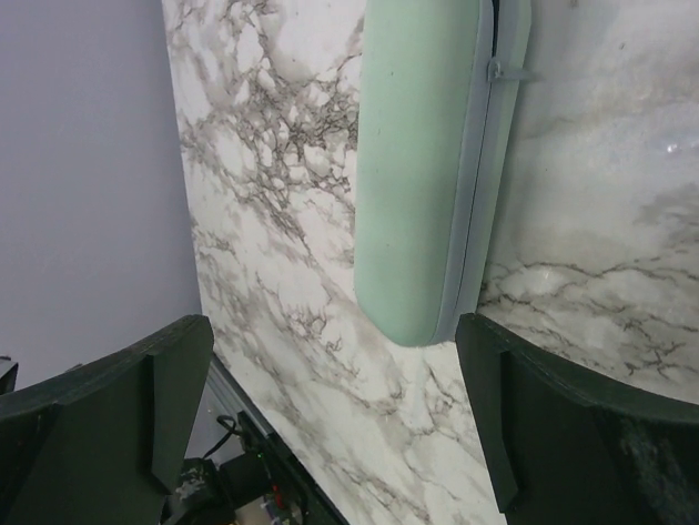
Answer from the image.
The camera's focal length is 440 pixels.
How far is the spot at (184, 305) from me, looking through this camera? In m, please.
Roughly 0.77 m.
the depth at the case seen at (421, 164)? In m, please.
0.19 m or so.
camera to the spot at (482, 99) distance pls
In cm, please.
Approximately 17 cm.
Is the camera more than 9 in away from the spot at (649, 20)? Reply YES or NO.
NO
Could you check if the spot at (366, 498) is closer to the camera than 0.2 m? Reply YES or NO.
NO
